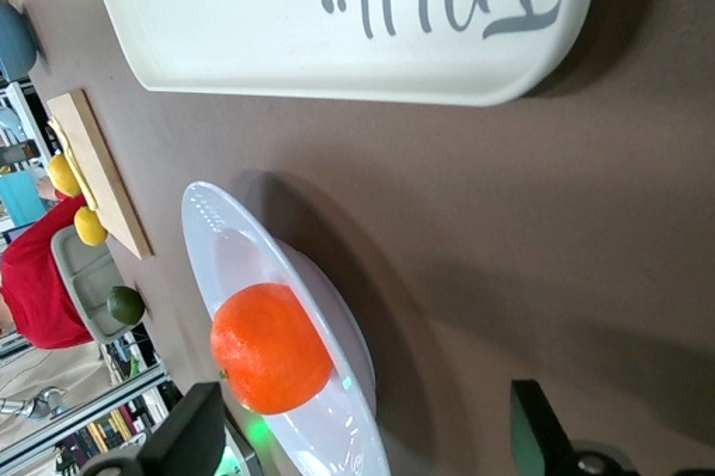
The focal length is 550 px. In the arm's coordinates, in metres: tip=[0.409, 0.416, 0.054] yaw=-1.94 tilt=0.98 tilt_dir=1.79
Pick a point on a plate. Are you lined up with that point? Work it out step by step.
Plate: pixel (330, 438)
Spot straight below the gripper: (493, 307)
Offset right in the picture ≈ -0.094 m
Offset up in the picture ≈ -0.174 m
Picture right, in the arm's axes = (cos(yaw), sin(yaw)) = (cos(-1.94), sin(-1.94)) = (-0.361, -0.933)
Picture up, in the arm's axes = (-sin(yaw), cos(yaw)) = (0.933, -0.361)
Move = offset right × picture right + offset up × picture up = -0.094 × (-0.361, -0.933) + (-0.174) × (0.933, -0.361) = (-0.128, 0.151) m
Goal = tip + move = (0.409, 0.416) + (-0.128, 0.151) = (0.281, 0.567) m
Distance to move = √((-0.128)² + 0.151²) = 0.198 m
Lined up (within 0.02 m)? 0.198 ≥ 0.02, so no
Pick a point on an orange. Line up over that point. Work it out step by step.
Orange: pixel (270, 354)
Spot straight below the gripper: (493, 307)
Offset right in the picture ≈ -0.103 m
Offset up in the picture ≈ -0.085 m
Picture right, in the arm's axes = (cos(yaw), sin(yaw)) = (cos(-1.94), sin(-1.94)) = (-0.361, -0.933)
Picture up, in the arm's axes = (-sin(yaw), cos(yaw)) = (0.933, -0.361)
Move = offset right × picture right + offset up × picture up = -0.103 × (-0.361, -0.933) + (-0.085) × (0.933, -0.361) = (-0.042, 0.127) m
Goal = tip + move = (0.409, 0.416) + (-0.042, 0.127) = (0.367, 0.543) m
Distance to move = √((-0.042)² + 0.127²) = 0.134 m
Lined up before the move (within 0.02 m)? 0.134 ≥ 0.02, so no
